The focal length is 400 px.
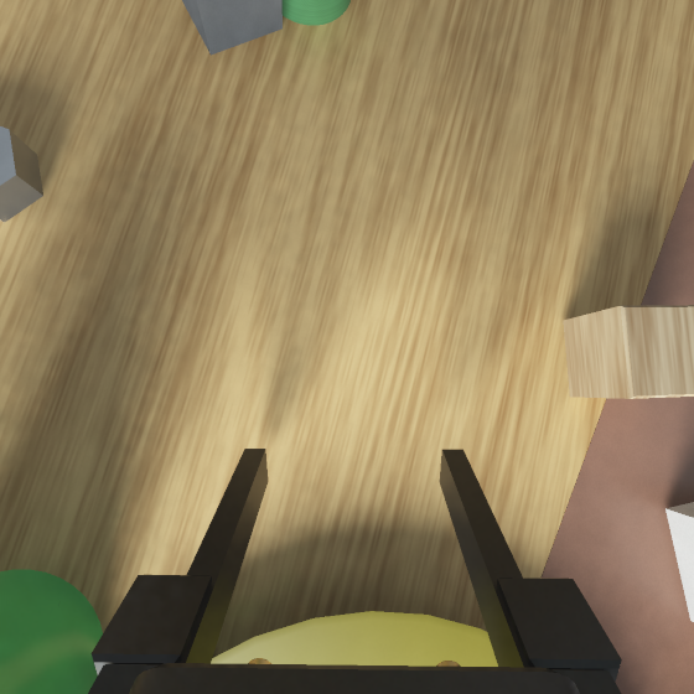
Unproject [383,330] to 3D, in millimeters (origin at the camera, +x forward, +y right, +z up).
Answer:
(181, 16, 8)

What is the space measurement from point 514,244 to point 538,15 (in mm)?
125

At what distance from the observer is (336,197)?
18.5cm

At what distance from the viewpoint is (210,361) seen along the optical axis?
6.71 inches

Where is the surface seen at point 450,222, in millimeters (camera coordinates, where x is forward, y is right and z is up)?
(190, 49, 59)

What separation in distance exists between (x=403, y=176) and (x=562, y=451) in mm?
148

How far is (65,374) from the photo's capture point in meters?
0.163

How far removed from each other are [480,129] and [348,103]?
6.6 centimetres

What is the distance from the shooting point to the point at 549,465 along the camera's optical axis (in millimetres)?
184

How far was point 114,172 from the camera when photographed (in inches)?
6.84

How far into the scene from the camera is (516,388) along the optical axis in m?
0.186

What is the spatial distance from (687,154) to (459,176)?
0.127 meters

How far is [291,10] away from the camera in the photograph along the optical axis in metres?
0.186

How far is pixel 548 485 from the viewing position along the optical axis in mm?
183

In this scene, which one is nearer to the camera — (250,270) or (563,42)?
(250,270)

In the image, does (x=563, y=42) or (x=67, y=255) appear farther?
(x=563, y=42)

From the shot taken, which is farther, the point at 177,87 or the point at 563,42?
the point at 563,42
